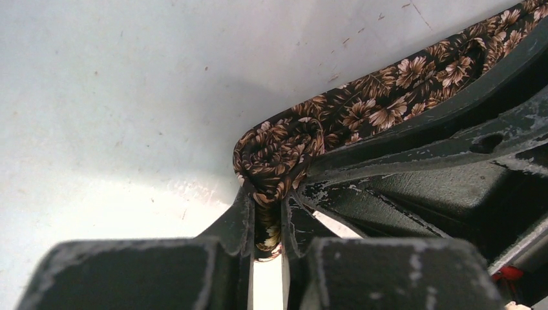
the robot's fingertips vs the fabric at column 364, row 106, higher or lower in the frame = lower
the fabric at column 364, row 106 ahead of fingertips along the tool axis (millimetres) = 51
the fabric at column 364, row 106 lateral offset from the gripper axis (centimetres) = 5.7 to the right
